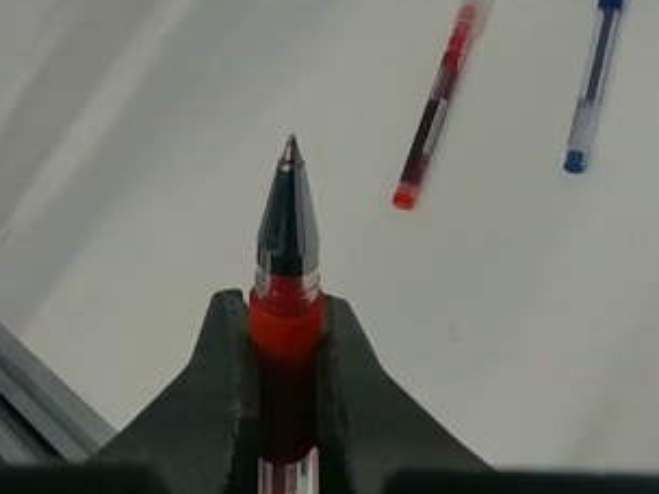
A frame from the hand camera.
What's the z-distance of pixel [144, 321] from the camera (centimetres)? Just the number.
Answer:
46.2
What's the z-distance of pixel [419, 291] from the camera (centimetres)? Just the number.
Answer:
39.4
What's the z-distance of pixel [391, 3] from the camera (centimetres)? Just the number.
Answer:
46.5
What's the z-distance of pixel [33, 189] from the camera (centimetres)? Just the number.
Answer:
54.6
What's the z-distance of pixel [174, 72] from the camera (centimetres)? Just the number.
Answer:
52.5
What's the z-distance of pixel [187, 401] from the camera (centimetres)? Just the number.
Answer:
9.6
